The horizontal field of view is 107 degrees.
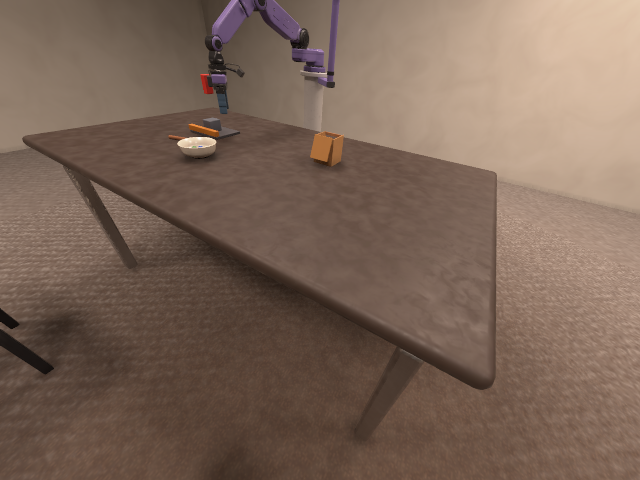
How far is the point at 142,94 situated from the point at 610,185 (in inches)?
227.44

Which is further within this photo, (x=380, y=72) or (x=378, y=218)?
(x=380, y=72)

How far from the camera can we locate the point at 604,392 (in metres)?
1.03

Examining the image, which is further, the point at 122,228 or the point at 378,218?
the point at 122,228

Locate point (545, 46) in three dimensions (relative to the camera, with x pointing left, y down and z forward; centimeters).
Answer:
(-203.7, -174.8, 215.1)

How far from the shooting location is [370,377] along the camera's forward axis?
1.02m

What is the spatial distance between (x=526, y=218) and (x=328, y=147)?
2.29 meters

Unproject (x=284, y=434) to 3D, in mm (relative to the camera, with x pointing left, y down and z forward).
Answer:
(127, 696, 853)

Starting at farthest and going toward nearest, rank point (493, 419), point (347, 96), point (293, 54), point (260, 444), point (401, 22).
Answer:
point (347, 96)
point (401, 22)
point (293, 54)
point (493, 419)
point (260, 444)

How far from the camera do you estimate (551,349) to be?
1176 mm

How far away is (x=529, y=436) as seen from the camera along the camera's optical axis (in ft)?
2.93

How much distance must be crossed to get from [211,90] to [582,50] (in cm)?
308.8

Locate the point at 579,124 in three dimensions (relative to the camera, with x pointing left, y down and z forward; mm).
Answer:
(-2490, -1108, 2284)

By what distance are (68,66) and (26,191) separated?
1807 mm

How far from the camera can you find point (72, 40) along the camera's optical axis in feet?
8.85

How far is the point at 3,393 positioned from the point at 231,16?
1.65 meters

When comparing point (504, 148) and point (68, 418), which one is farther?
point (504, 148)

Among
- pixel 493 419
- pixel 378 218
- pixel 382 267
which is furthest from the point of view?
pixel 493 419

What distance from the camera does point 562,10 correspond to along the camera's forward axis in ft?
6.58

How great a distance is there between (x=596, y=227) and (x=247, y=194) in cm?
304.2

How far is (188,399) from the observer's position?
3.009 feet

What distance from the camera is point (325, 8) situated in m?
2.86

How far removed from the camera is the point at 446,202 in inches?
28.89
